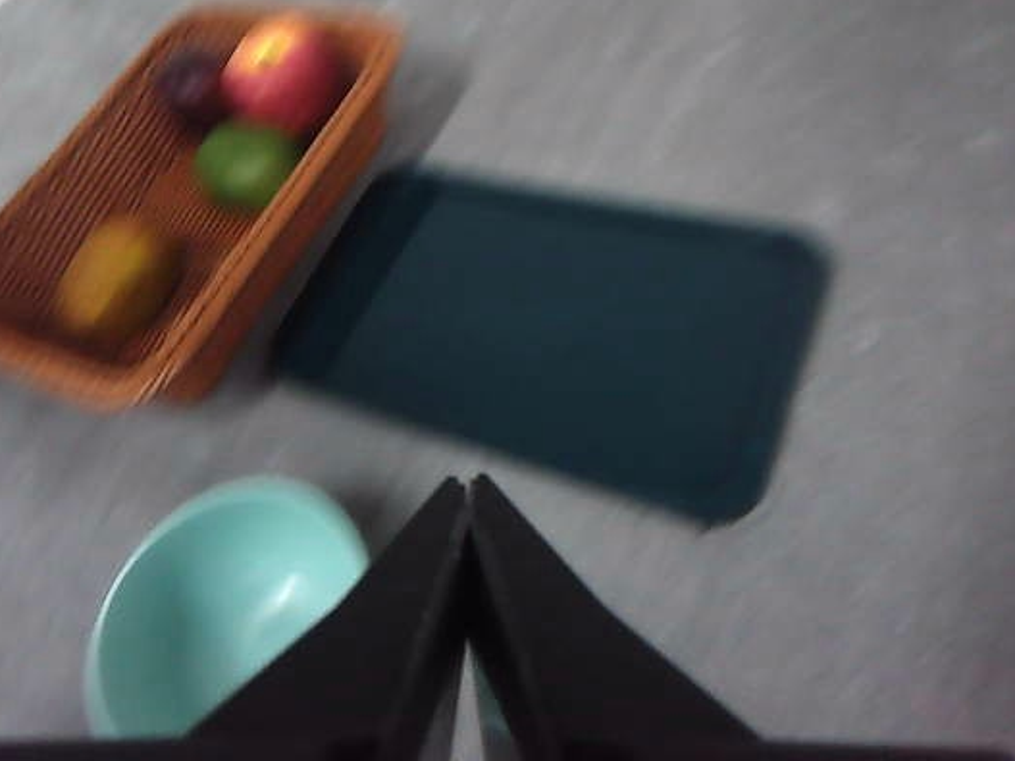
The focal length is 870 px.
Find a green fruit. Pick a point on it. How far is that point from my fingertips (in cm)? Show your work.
Where the fingertips would meet: at (471, 504), depth ≈ 12.3 cm
Green fruit: at (245, 162), depth ≈ 50.4 cm
Forward = object depth - fingertip depth = 50.4 - 12.3 = 38.1 cm
Right of the fingertips ≈ -12.8 cm
Down from the fingertips ≈ -10.7 cm
Total distance = √(forward² + right² + down²) = √(38.1² + (-12.8)² + (-10.7)²) = 41.6 cm
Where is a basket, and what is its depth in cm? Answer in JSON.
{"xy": [126, 158], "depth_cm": 57.7}
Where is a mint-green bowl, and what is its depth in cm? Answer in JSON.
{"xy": [259, 557], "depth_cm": 40.0}
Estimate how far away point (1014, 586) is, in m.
0.33
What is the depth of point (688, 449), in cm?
38.9
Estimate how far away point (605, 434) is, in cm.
40.4
